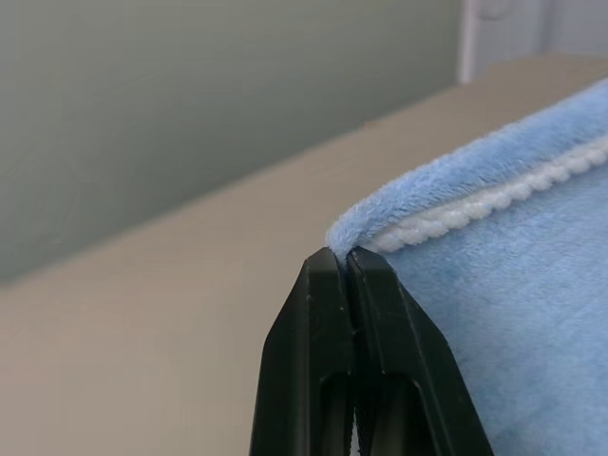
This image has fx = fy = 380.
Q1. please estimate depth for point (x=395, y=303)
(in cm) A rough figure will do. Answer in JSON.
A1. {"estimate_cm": 7}

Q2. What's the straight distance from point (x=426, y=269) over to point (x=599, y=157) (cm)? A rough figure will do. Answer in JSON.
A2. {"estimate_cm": 6}

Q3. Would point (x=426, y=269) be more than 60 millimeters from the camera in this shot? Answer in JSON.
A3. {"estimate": true}

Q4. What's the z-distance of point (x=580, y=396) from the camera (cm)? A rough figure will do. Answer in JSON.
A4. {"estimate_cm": 9}

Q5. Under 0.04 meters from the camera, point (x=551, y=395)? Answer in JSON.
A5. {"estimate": false}

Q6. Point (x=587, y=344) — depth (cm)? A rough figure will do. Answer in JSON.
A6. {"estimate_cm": 10}

